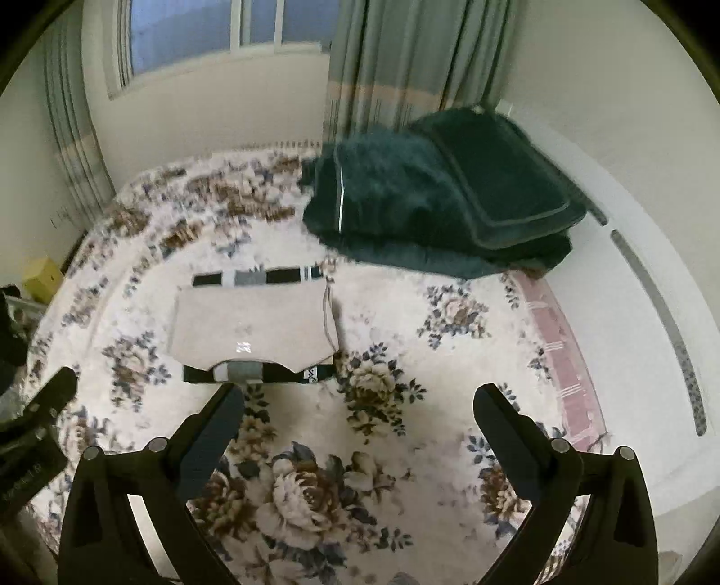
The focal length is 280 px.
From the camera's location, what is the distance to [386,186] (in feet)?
2.380

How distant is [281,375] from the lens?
1.596 ft

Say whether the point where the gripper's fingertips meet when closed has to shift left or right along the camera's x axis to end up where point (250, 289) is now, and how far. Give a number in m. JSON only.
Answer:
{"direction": "left", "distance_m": 0.208}

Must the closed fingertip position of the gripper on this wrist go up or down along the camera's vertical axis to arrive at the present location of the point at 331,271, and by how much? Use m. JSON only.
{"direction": "up", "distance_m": 0.127}

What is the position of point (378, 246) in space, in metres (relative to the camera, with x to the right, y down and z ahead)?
(0.061, -0.161, 0.768)

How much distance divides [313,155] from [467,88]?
92.1 cm

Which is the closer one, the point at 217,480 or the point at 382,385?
the point at 217,480

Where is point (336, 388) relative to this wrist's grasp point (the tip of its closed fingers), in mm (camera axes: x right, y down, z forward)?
(-47, 154, 469)

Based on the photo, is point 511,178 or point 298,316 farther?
point 511,178

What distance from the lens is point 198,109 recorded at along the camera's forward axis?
1.067 m

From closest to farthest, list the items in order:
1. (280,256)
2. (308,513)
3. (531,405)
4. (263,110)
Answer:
(308,513) → (531,405) → (280,256) → (263,110)

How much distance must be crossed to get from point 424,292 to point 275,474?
592 millimetres

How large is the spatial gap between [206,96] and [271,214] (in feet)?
3.318

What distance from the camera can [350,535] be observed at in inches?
15.69

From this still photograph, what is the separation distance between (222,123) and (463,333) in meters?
1.583

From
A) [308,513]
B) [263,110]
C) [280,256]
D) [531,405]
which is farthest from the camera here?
[263,110]

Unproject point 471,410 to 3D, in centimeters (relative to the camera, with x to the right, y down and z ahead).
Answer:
(27.2, 25.2, 57.9)

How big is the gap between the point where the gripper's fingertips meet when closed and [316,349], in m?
0.352

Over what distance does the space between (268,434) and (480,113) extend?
1.243m

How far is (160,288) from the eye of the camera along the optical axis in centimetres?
65.7

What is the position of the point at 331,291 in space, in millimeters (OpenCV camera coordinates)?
(-68, -34, 744)

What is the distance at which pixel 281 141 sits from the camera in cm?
131.7

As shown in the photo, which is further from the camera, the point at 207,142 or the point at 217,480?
the point at 207,142

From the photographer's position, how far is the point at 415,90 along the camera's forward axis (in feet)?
3.604

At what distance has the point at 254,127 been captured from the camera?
1.226 metres

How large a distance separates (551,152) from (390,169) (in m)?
0.748

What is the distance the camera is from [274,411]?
54.5cm
